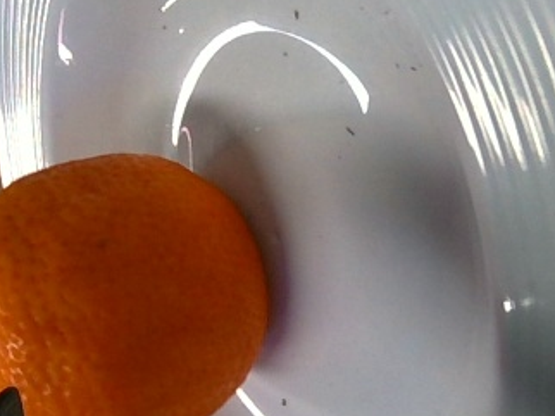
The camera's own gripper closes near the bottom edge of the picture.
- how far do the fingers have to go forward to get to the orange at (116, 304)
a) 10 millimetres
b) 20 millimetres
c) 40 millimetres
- c
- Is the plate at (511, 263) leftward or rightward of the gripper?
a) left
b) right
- b
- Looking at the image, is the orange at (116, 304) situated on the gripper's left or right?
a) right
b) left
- b
